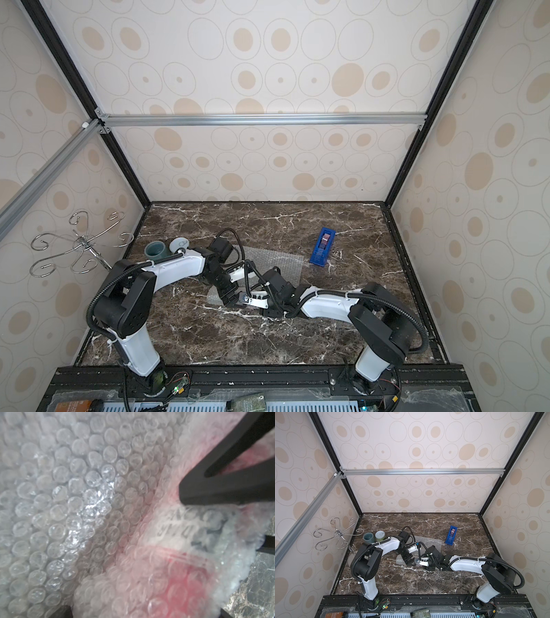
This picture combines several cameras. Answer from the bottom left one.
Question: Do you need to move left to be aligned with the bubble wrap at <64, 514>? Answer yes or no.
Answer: Yes.

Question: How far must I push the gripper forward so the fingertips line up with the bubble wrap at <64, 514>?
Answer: 26 millimeters.

